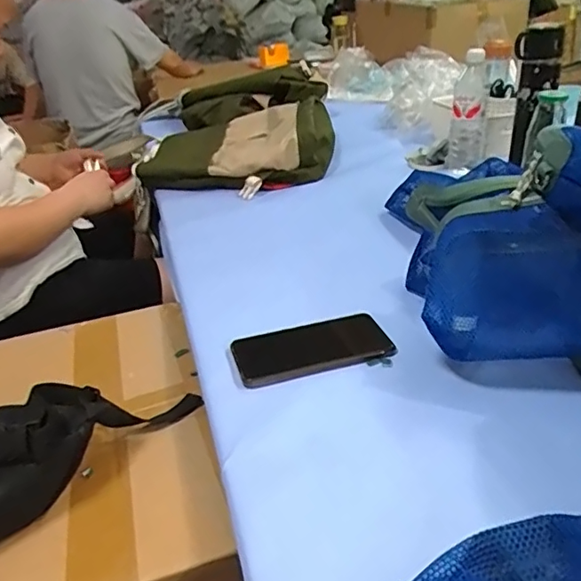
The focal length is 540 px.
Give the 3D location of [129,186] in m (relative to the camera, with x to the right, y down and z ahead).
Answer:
(-0.338, -0.219, 1.132)

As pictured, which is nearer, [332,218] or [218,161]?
[332,218]

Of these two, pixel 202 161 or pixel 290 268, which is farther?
pixel 202 161

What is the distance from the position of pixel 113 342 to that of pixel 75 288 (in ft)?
1.363

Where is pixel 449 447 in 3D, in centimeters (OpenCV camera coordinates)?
(14.0, 13.8, 47.5)

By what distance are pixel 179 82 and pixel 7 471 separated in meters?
2.096

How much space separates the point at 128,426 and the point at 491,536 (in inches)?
14.49

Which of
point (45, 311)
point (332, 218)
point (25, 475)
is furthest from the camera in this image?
point (45, 311)

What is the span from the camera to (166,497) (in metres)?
0.474

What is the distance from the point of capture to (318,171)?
3.441 feet

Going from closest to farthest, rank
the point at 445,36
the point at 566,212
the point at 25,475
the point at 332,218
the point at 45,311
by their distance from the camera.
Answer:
the point at 25,475
the point at 566,212
the point at 332,218
the point at 45,311
the point at 445,36

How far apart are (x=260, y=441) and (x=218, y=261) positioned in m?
0.403

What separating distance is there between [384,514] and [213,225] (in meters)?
0.596

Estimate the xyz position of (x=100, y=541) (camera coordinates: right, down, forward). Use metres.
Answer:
(-0.156, 0.207, 0.444)

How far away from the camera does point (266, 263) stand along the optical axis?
815 mm

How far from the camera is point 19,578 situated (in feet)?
1.393

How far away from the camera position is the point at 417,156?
1122mm

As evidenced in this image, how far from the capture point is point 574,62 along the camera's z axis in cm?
211.7

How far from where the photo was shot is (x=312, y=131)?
3.235 ft

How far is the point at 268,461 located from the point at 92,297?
734 mm

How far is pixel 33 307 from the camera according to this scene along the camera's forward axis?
101.8 cm

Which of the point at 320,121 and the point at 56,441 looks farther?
the point at 320,121

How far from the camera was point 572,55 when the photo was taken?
2098 millimetres
